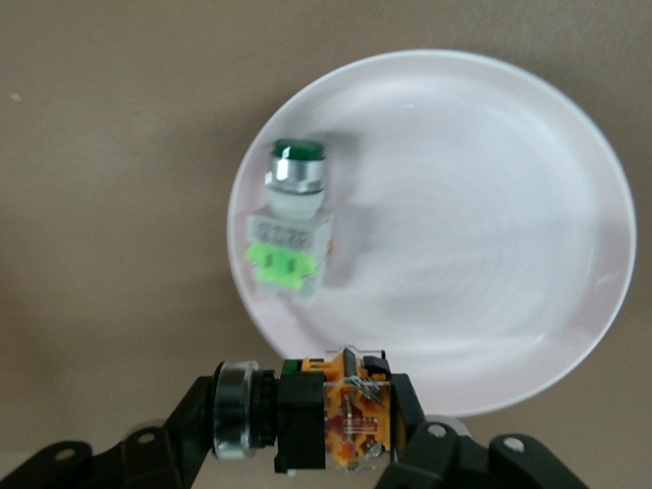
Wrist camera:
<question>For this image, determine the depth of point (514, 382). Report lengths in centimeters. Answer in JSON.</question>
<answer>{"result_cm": 20.3}</answer>
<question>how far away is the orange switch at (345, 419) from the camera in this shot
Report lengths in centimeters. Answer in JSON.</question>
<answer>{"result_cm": 13.8}</answer>
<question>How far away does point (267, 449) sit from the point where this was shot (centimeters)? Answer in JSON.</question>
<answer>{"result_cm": 29.0}</answer>
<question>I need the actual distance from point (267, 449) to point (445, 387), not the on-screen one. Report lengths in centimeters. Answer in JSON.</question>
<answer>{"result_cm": 14.9}</answer>
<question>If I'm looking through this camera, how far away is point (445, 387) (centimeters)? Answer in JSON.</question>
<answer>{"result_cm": 22.1}</answer>
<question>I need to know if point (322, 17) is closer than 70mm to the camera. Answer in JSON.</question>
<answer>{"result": false}</answer>
